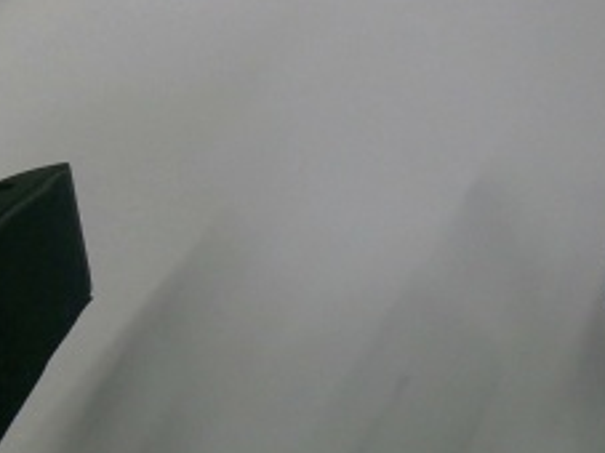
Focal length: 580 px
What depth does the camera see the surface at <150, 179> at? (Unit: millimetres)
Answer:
About 133 mm
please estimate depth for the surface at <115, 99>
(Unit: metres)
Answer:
About 0.142 m
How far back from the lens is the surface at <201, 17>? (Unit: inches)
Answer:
About 6.0 in
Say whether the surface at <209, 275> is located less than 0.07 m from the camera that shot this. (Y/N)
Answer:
N
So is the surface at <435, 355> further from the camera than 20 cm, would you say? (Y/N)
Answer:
N
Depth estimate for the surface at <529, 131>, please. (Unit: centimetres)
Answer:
About 14.0 cm
